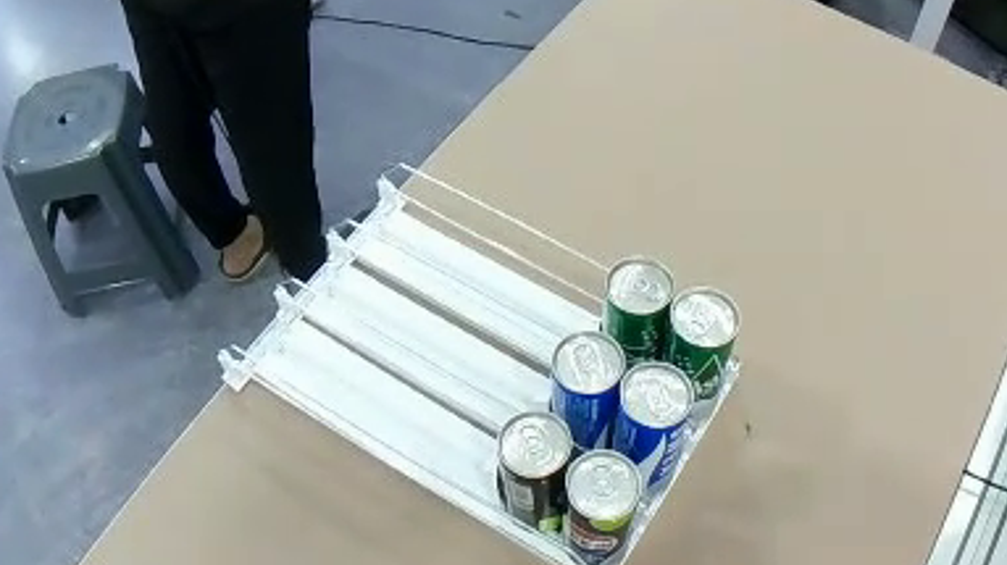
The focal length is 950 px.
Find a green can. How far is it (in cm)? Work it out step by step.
Pixel: (703, 316)
Edge pixels: (695, 389), (708, 290)
Apparent size = sqrt((708 - 695)**2 + (389 - 290)**2) = 100 px
Physical size ~ 7.6 cm
Depth = focal length * physical size / apparent size = 950 * 7.6 / 100 = 72.2 cm
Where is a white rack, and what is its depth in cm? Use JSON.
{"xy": [416, 342], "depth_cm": 81.4}
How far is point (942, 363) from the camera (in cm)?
84.6
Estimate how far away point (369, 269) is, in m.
0.851
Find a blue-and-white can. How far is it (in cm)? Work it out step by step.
Pixel: (655, 395)
Edge pixels: (618, 419), (685, 430)
Apparent size = sqrt((685 - 618)**2 + (430 - 419)**2) = 68 px
Physical size ~ 4.7 cm
Depth = focal length * physical size / apparent size = 950 * 4.7 / 68 = 65.7 cm
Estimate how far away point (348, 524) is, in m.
0.731
